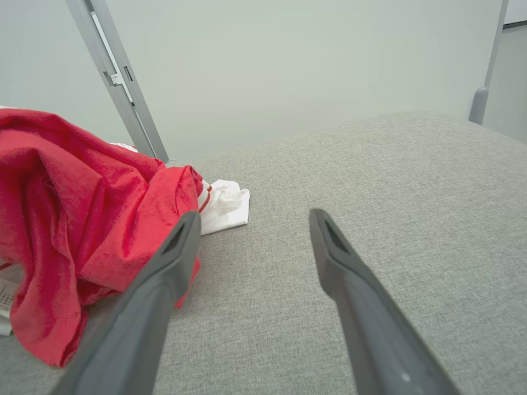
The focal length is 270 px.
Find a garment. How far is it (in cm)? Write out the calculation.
Position in the image: (45, 217)
Edges: (16, 336), (93, 135)
Size in pixels = √((93 - 16)² + (336 - 135)²) = 215 px
True size ≈ 15.8 cm
Distance = focal length · true size / size in pixels = 270 · 15.8 / 215 = 19.8 cm
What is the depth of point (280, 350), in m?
0.172
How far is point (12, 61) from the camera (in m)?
0.616
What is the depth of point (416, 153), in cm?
31.8
